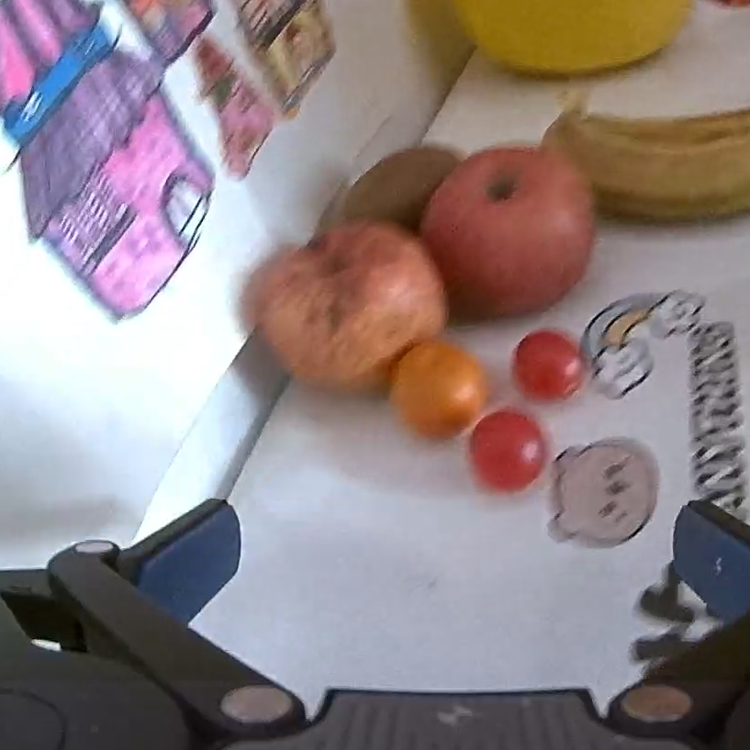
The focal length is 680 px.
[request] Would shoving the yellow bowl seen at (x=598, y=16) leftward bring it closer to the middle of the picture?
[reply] Yes.
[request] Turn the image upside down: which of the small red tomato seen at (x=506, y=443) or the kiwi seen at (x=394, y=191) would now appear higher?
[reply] The small red tomato.
